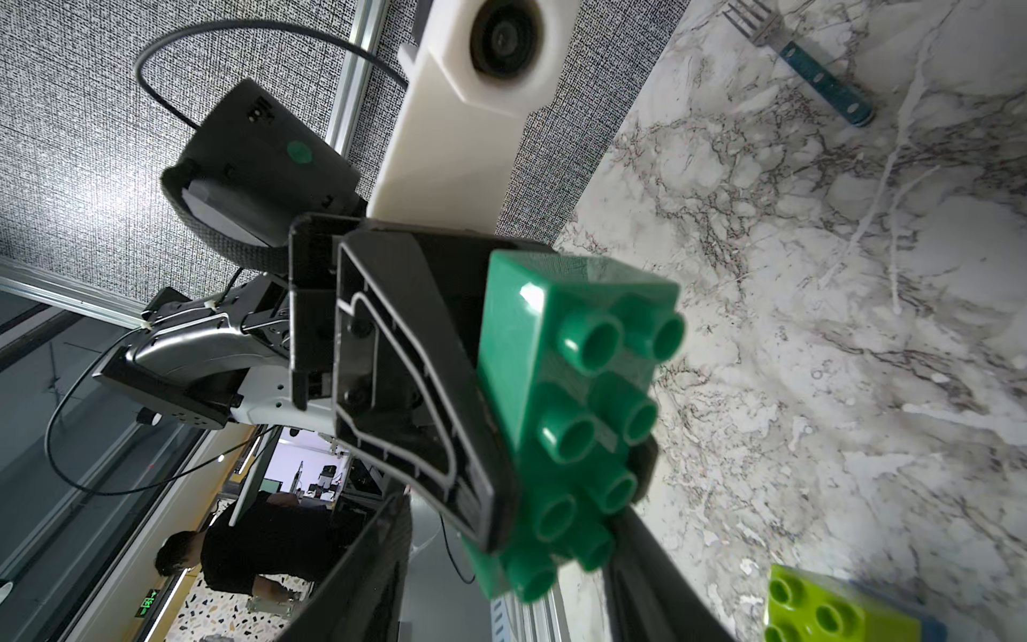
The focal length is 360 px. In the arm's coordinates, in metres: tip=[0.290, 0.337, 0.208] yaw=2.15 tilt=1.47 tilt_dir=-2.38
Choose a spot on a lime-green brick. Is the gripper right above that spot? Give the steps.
Lime-green brick: at (818, 609)
Where the gripper would land: (818, 604)
Error right in the picture ≈ 0.000 m
Error up in the picture ≈ -0.002 m
Picture right, in the arm's axes = (cos(yaw), sin(yaw)) = (cos(2.15), sin(2.15)) = (-0.547, 0.837)
Picture up, in the arm's axes = (-sin(yaw), cos(yaw)) = (-0.837, -0.547)
Move = error right × picture right + error up × picture up = 0.000 × (-0.547, 0.837) + (-0.002) × (-0.837, -0.547) = (0.002, 0.001) m
Target = tip + move = (0.290, 0.337) + (0.002, 0.001) = (0.292, 0.338) m
Length of the move = √(0.002² + 0.001²) = 0.002 m
Lined up (within 0.02 m)? 0.002 < 0.02, so yes
